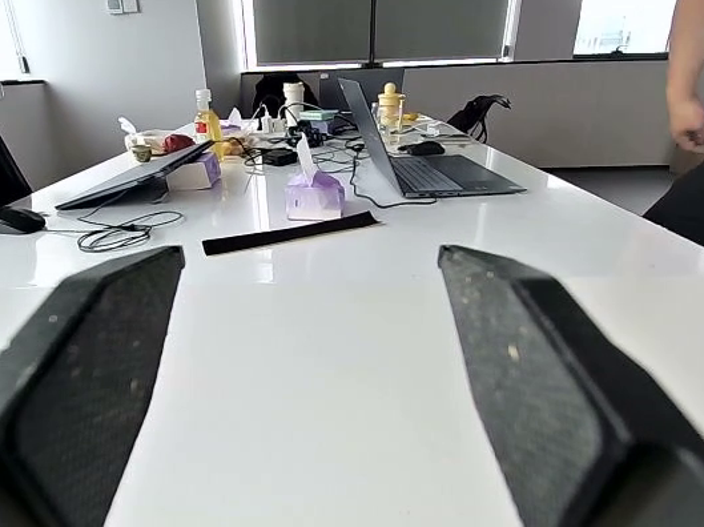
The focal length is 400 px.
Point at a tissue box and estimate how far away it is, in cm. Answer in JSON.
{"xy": [318, 201], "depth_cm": 67.6}
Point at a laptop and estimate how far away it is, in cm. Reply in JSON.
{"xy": [446, 175], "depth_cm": 88.2}
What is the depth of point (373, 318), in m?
0.416
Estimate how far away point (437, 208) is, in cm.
72.2
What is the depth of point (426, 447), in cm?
27.7
